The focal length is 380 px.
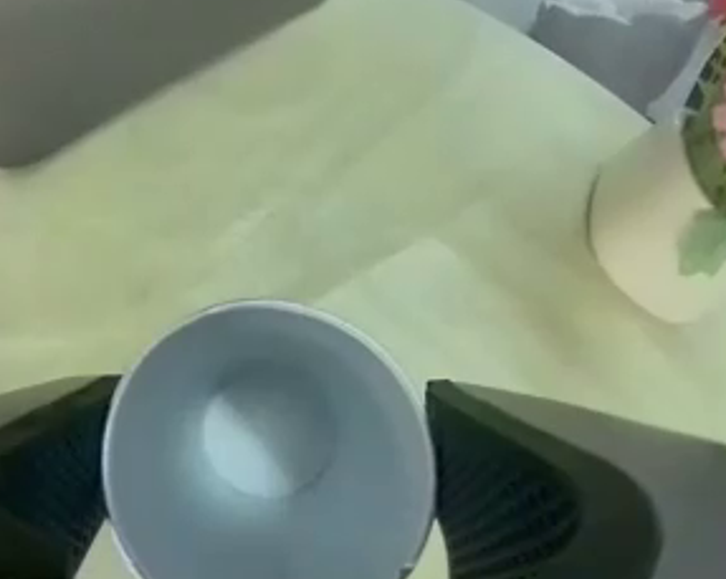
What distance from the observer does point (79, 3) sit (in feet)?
0.388

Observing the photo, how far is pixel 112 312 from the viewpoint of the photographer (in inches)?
6.70

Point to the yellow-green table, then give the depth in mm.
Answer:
(221, 163), 211 mm

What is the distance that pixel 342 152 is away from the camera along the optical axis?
0.772 feet

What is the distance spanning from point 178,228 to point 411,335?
13.9 centimetres

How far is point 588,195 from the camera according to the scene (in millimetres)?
275

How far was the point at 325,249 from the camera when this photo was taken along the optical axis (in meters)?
0.212

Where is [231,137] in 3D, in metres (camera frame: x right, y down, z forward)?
(-0.082, -0.095, 0.218)

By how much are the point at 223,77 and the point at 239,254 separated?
14.1 centimetres

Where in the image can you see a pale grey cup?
(269,469)

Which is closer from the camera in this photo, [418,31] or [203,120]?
[203,120]

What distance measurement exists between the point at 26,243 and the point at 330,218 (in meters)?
0.179

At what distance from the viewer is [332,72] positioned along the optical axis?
258mm

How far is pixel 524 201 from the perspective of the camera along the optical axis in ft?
0.847

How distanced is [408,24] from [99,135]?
0.286 meters

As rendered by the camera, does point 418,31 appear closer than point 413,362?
No

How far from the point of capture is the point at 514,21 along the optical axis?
196.7cm

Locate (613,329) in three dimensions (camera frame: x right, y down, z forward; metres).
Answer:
(0.161, 0.031, 0.242)

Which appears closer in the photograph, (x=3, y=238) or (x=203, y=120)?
(x=3, y=238)
